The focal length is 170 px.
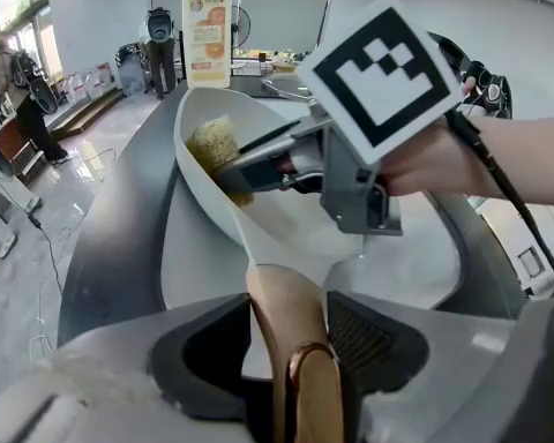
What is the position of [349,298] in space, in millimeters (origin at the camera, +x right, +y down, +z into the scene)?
(42, 46, 95)

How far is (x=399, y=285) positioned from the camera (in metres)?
0.14

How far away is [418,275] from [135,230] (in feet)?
0.88

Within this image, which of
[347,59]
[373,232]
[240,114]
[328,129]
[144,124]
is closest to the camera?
[347,59]

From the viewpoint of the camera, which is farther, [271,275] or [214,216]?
[214,216]

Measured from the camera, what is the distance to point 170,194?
0.488 ft

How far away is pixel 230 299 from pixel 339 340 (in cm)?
7.1

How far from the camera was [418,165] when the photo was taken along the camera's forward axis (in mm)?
102

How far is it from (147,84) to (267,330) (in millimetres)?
4065

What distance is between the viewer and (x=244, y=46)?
93.63 inches

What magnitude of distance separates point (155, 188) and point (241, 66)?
117.96 inches

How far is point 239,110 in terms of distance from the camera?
10.05 inches

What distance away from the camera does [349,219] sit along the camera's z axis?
0.14 m

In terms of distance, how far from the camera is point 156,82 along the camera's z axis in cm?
186.0

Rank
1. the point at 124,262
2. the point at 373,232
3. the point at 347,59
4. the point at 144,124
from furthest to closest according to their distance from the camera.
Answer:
the point at 144,124
the point at 373,232
the point at 124,262
the point at 347,59

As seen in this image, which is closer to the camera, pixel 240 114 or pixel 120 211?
pixel 120 211

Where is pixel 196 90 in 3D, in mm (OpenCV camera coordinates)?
(-97, -153, 163)

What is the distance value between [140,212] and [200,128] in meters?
0.09

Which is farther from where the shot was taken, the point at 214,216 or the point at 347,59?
the point at 214,216

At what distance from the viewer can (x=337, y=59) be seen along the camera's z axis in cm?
5.5

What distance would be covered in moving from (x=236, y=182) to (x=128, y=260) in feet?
0.34

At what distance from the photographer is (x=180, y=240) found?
134 millimetres

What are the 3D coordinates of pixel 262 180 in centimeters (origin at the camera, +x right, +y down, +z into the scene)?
(-1.1, -3.1, 12.9)
